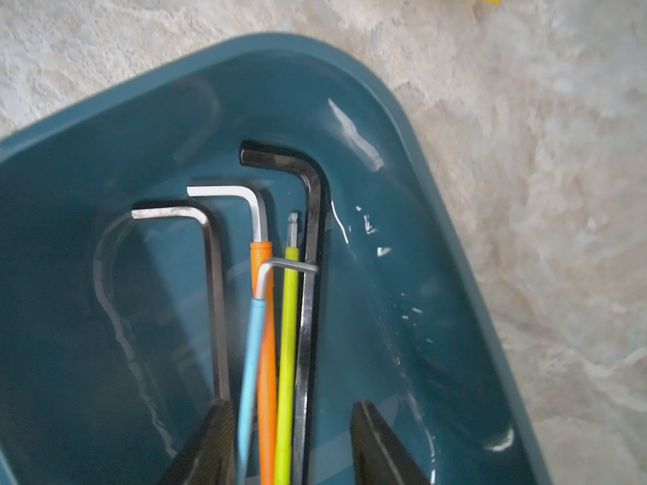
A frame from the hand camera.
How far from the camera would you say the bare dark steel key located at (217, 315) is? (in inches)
Approximately 5.7 inches

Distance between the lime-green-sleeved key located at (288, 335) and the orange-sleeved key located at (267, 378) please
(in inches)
Approximately 1.0 inches

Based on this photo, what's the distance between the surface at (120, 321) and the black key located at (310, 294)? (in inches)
Approximately 4.2 inches

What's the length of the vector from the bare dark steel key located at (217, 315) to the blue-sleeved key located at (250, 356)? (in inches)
Approximately 1.1 inches

